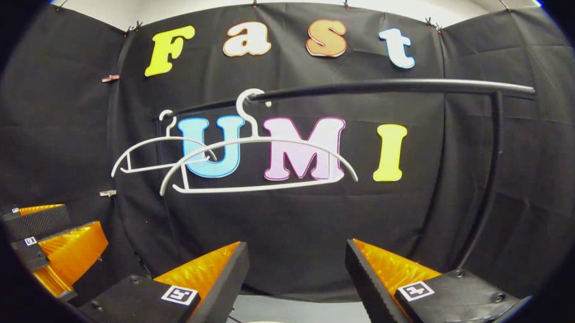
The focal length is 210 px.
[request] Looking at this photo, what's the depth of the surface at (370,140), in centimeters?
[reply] 84.3 centimeters
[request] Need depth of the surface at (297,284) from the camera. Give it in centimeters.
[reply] 97.4 centimeters
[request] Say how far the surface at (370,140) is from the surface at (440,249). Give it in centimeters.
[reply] 82.5 centimeters
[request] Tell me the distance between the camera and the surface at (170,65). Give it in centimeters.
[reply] 80.2 centimeters
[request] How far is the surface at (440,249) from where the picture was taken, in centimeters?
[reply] 80.3 centimeters
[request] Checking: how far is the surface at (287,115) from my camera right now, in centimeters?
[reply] 83.1 centimeters
